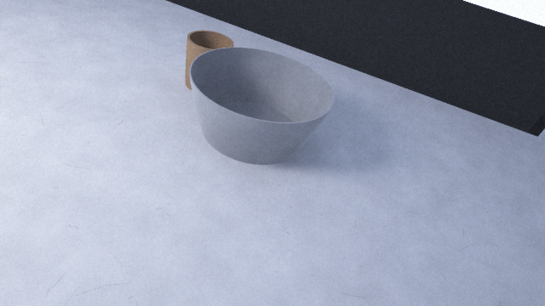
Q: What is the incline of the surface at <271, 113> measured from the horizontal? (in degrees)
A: 1°
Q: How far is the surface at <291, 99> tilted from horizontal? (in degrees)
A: 73°
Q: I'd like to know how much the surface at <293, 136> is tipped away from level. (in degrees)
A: 76°
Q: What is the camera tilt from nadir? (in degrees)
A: 52°
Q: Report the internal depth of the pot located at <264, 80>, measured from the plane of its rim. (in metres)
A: 0.095 metres
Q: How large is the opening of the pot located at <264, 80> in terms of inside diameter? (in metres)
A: 0.224 metres
